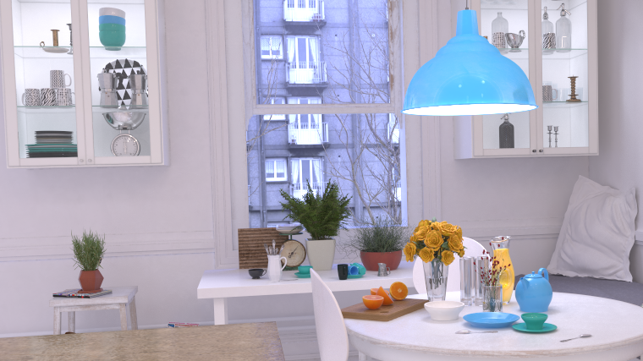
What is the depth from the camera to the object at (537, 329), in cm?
249.1
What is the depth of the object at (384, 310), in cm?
288.7
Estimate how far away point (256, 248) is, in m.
4.402
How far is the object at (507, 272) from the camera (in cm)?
298.3
